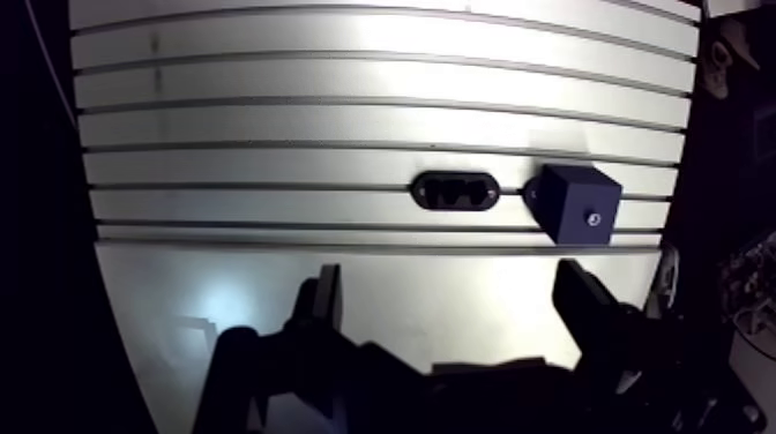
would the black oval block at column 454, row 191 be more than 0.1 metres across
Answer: no
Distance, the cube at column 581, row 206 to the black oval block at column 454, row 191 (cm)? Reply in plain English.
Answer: The vector from the cube at column 581, row 206 to the black oval block at column 454, row 191 has a length of 14.5 centimetres.
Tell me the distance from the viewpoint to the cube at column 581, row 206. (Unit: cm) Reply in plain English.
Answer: The cube at column 581, row 206 is at a depth of 44.9 centimetres.
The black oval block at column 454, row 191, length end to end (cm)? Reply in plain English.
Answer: The longest side of the black oval block at column 454, row 191 is approximately 10.8 centimetres.
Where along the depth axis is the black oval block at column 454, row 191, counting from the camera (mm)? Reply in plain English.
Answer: From where the picture was taken, the black oval block at column 454, row 191 is about 492 millimetres away.
